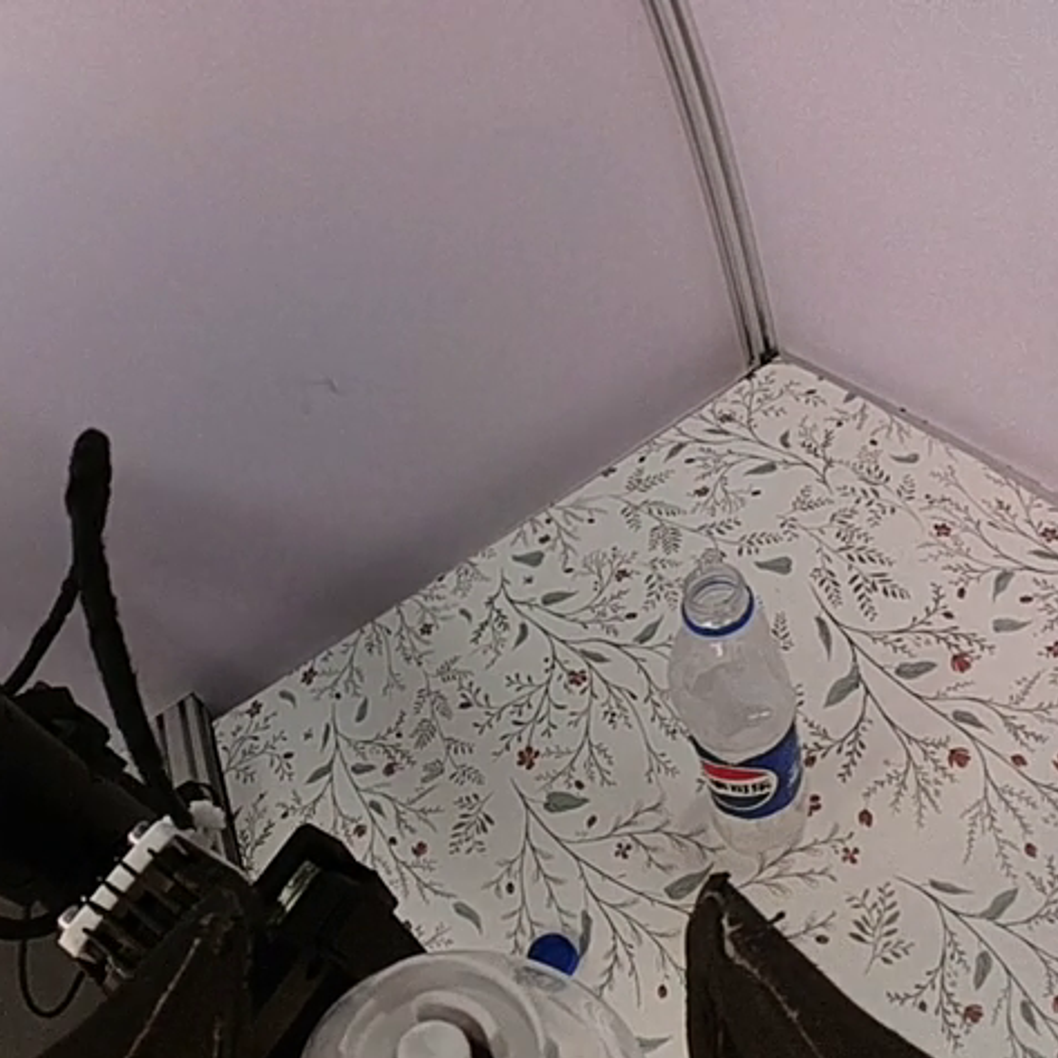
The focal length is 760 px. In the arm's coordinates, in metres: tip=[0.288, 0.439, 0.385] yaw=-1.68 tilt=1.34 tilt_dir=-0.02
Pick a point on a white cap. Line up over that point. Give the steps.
White cap: pixel (437, 1045)
Spot straight below the gripper: (486, 938)
Offset right in the picture ≈ -0.006 m
Offset up in the picture ≈ -0.016 m
Picture right, in the arm's axes = (cos(yaw), sin(yaw)) = (cos(-1.68), sin(-1.68)) = (-0.109, -0.994)
Picture up, in the arm's axes = (-sin(yaw), cos(yaw)) = (0.994, -0.109)
Move = offset right * picture right + offset up * picture up = -0.006 * (-0.109, -0.994) + (-0.016) * (0.994, -0.109) = (-0.015, 0.008) m
Goal = tip + move = (0.288, 0.439) + (-0.015, 0.008) = (0.273, 0.447) m
Distance to move = sqrt((-0.015)^2 + 0.008^2) = 0.017 m
Lined up already (within 0.02 m)? 0.017 < 0.02, so yes
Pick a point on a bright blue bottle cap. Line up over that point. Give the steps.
Bright blue bottle cap: pixel (567, 951)
Spot straight below the gripper: (486, 938)
Offset right in the picture ≈ -0.084 m (measured parallel to the ground, though from here the point appears right of the landing spot)
Offset up in the picture ≈ 0.122 m
Picture right, in the arm's axes = (cos(yaw), sin(yaw)) = (cos(-1.68), sin(-1.68)) = (-0.109, -0.994)
Picture up, in the arm's axes = (-sin(yaw), cos(yaw)) = (0.994, -0.109)
Move = offset right * picture right + offset up * picture up = -0.084 * (-0.109, -0.994) + 0.122 * (0.994, -0.109) = (0.130, 0.070) m
Goal = tip + move = (0.288, 0.439) + (0.130, 0.070) = (0.418, 0.509) m
Distance to move = sqrt(0.130^2 + 0.070^2) = 0.148 m
Lined up already (within 0.02 m)? 0.148 >= 0.02, so no
